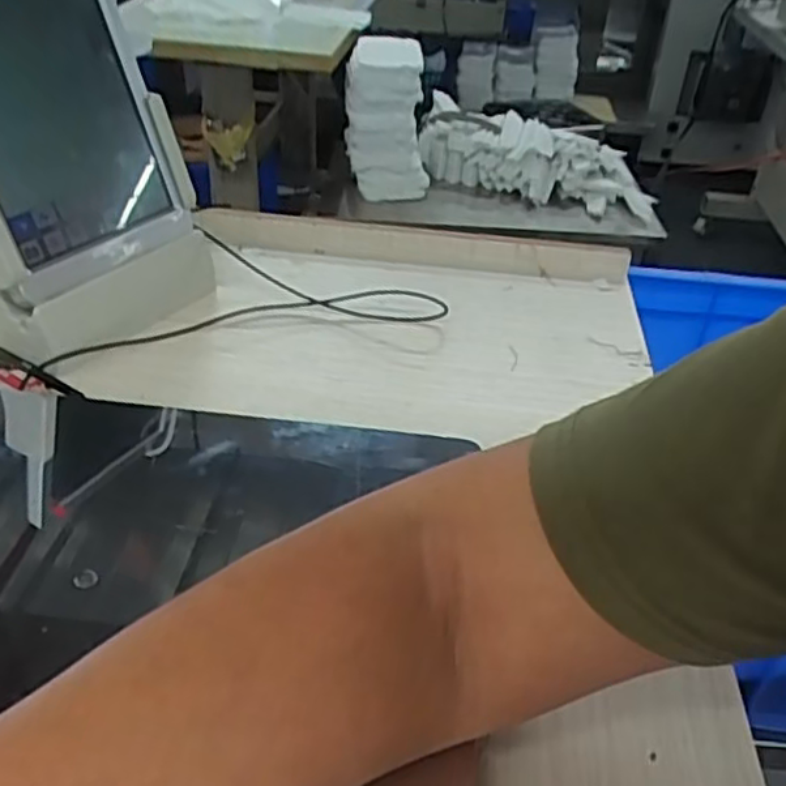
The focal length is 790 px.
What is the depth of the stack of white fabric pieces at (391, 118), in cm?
161.5
